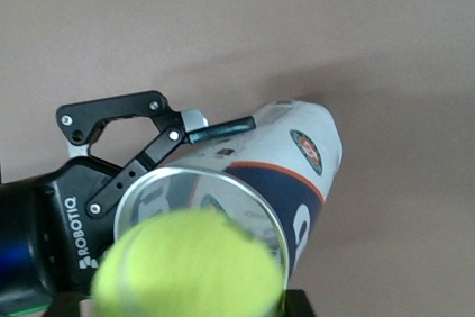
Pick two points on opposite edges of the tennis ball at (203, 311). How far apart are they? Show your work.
True size: about 6.1 cm
Opposite edges: (95, 314), (280, 309)
Apparent size = sqrt((280 - 95)^2 + (314 - 309)^2) = 185 px
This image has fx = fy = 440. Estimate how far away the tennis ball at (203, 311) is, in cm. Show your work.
Distance = focal length * true size / apparent size = 440 * 6.1 / 185 = 14.5 cm
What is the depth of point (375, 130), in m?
0.336
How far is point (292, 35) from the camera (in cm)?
34.2
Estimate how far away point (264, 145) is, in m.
0.206
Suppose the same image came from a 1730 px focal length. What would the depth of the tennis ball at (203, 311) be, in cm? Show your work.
Distance = focal length * true size / apparent size = 1730 * 6.1 / 185 = 57.0 cm
